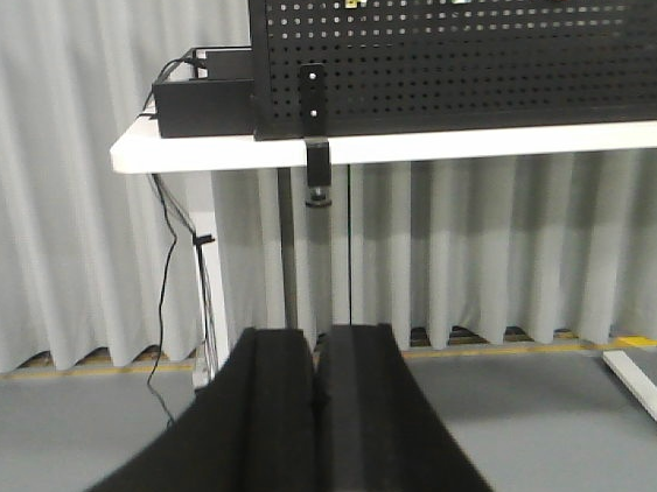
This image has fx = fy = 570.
**Question:** Let me know the depth of the spot at (637,185). Use a full sentence.
**Answer:** The spot at (637,185) lies at roughly 5.2 ft from the camera.

**Question:** what is distance of the spot at (84,68) to the camera
Use a full sentence.
**Answer:** From where the picture was taken, the spot at (84,68) is about 4.4 ft away.

**Question:** How far is the spot at (84,141) to the spot at (376,266)? Use a full sentence.
**Answer:** The segment joining the spot at (84,141) and the spot at (376,266) has a length of 2.7 ft.

**Question:** how far away is the spot at (60,218) from the camera in this shot
Use a full sentence.
**Answer:** The spot at (60,218) sits 4.9 ft from the camera.

**Question:** Which of these is closer to the viewer: the spot at (217,377) or the spot at (480,309)? Use a full sentence.
**Answer:** Between the spot at (217,377) and the spot at (480,309), the one closer to the camera is the spot at (217,377).

**Question:** Is the spot at (84,141) or is the spot at (376,266) the farther one from the camera? Use a full sentence.
**Answer:** Measured from the camera, the farther of the spot at (84,141) and the spot at (376,266) is the spot at (376,266).

